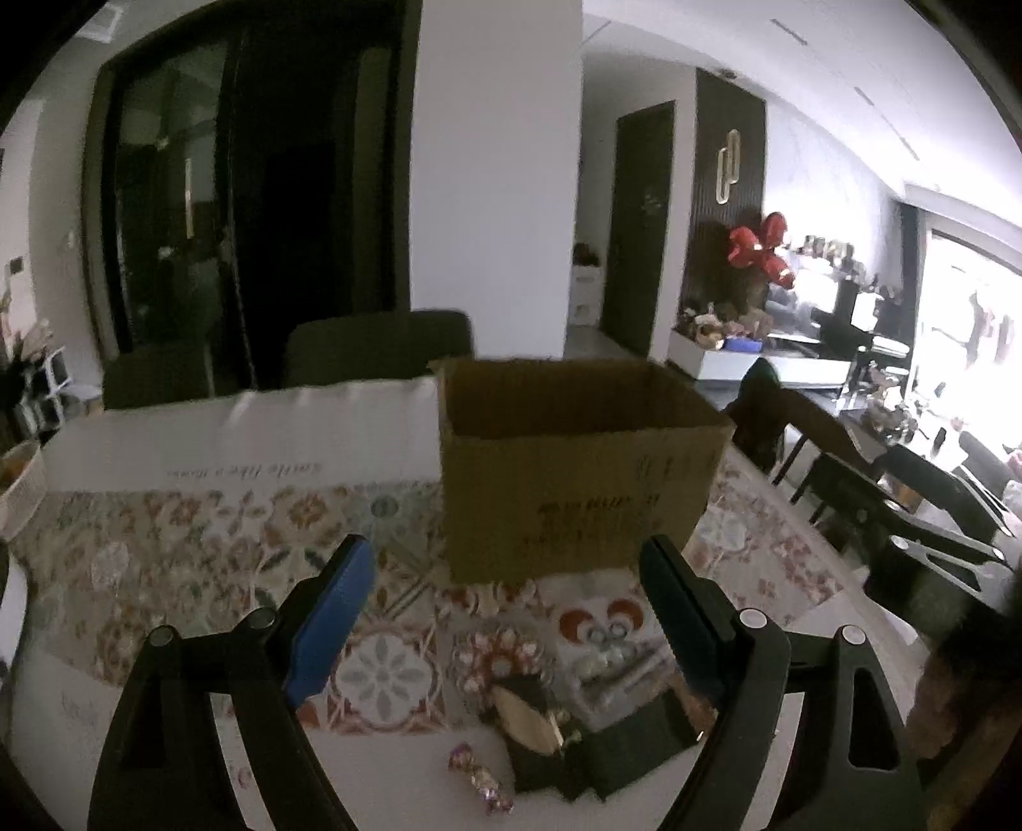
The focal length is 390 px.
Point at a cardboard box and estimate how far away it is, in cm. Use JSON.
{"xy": [566, 463], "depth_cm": 26.5}
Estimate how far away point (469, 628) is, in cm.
28.9
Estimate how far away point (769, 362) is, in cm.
65.9
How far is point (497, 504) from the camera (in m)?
0.276
